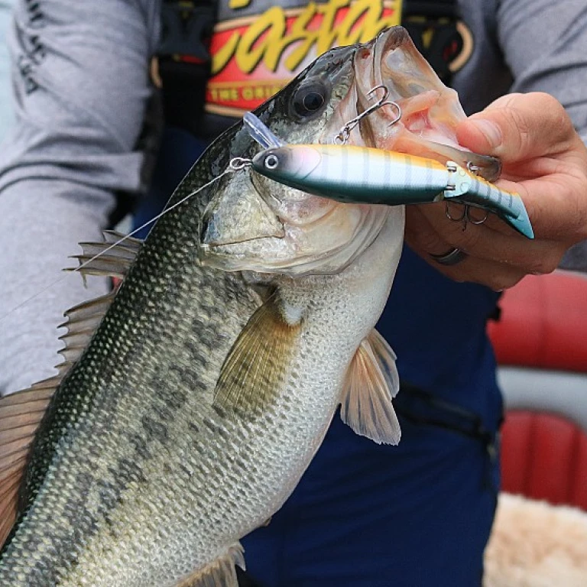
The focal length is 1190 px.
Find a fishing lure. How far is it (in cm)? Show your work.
Position in the image: (380, 176)
Opposite edges: (258, 154), (524, 206)
Apparent span = √((524 − 258)² + (206 − 154)²) = 271 px
Real span ≈ 13.8 cm
Depth = focal length × real span / apparent span = 1190 × 13.8 / 271 = 60.6 cm
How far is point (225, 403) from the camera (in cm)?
69.7
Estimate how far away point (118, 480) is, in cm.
71.0
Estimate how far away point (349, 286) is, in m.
0.69
